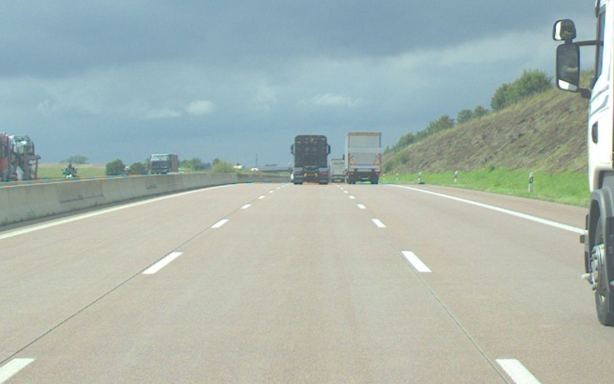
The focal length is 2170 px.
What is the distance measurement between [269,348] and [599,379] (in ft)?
10.4

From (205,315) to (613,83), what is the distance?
4.31 metres

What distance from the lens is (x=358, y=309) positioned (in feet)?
68.7

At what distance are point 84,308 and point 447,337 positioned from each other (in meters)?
4.50

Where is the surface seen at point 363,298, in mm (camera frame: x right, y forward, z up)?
(591, 22534, -1095)

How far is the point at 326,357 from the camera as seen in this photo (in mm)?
16250

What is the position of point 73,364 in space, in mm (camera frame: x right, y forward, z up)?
(-1652, 15421, -1216)

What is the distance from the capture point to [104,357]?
16.1 metres

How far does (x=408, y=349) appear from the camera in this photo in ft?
54.8

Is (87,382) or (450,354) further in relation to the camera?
(450,354)

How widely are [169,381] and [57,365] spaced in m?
1.30

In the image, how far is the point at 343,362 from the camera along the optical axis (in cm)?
1570

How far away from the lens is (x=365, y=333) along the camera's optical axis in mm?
18283

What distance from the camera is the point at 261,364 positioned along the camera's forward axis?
51.0 ft

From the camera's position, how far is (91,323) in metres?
19.2

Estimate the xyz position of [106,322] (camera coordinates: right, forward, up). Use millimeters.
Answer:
(-1766, 19159, -1141)

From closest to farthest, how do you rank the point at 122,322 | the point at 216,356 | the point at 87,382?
the point at 87,382, the point at 216,356, the point at 122,322

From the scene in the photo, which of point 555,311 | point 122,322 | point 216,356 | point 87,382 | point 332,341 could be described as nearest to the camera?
point 87,382

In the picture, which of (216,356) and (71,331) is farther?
(71,331)

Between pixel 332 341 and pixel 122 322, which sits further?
pixel 122 322

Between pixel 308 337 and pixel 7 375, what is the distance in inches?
147

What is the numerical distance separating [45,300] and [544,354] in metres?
7.14

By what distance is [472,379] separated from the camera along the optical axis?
1461 cm
